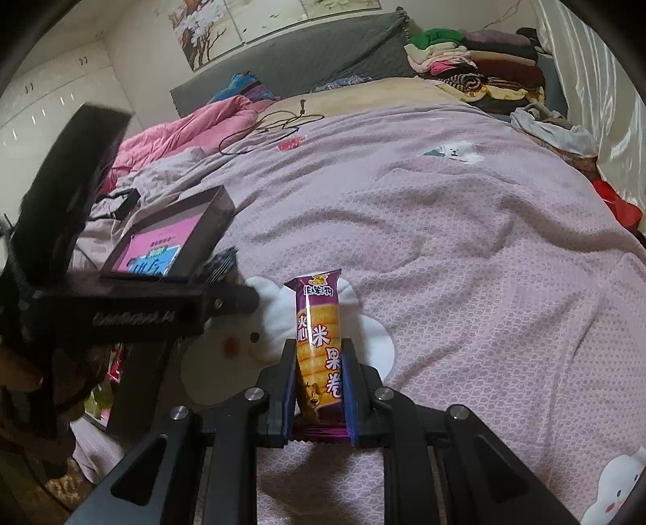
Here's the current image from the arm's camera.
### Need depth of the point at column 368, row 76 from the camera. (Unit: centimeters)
roughly 132.0 cm

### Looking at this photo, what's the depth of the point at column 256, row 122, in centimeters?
roughly 83.1 cm

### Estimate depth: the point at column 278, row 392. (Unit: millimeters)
roughly 81 mm

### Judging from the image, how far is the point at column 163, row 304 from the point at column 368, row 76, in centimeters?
roughly 199.7 cm

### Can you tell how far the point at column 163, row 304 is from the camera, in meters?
roughly 0.078 m

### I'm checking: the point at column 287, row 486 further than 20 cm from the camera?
no

